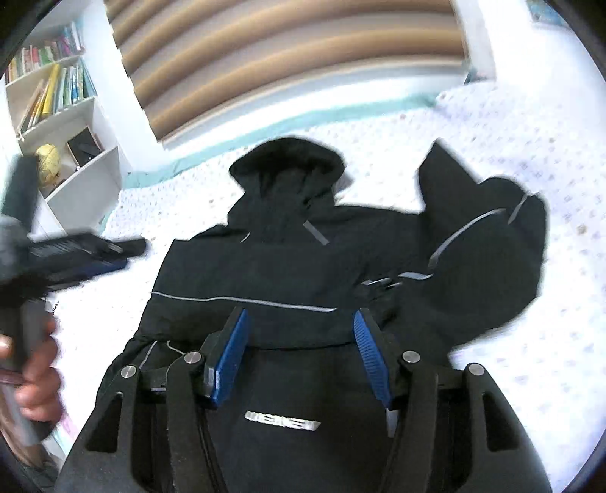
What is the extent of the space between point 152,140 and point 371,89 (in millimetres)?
973

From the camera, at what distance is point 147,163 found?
36.52 inches

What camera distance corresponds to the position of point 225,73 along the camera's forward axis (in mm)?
644

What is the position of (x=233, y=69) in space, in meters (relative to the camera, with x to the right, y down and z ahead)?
(-0.254, -0.668, 0.635)

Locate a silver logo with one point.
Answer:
(282,420)

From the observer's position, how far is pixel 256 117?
77.5 cm

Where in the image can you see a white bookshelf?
(58, 116)

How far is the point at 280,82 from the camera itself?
26.48 inches

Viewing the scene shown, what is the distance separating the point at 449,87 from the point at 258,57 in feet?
2.341

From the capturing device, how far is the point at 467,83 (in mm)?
540

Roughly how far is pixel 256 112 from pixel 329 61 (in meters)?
0.334

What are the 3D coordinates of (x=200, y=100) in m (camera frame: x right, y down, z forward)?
(-0.407, -0.602, 0.719)

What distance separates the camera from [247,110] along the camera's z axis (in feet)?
2.482

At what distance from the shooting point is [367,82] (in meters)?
0.640

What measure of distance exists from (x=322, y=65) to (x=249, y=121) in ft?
1.162

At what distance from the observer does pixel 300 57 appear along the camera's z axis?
60.0 centimetres
